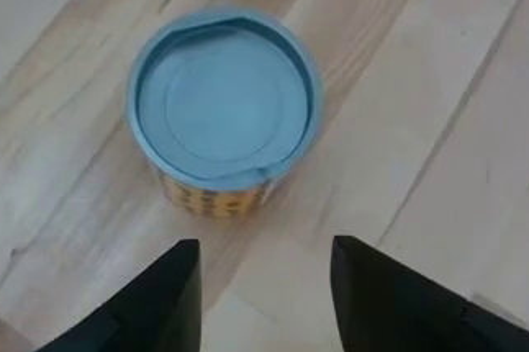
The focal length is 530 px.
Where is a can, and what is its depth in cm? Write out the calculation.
Pixel: (225, 110)
Endpoints: (173, 21), (276, 185)
Apparent span = sqrt((276 - 173)**2 + (185 - 21)**2) = 194 px
Real span ~ 6.6 cm
Distance = focal length * real span / apparent span = 530 * 6.6 / 194 = 18.0 cm
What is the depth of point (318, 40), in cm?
24.7
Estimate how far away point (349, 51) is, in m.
0.246
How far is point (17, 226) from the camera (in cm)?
22.1
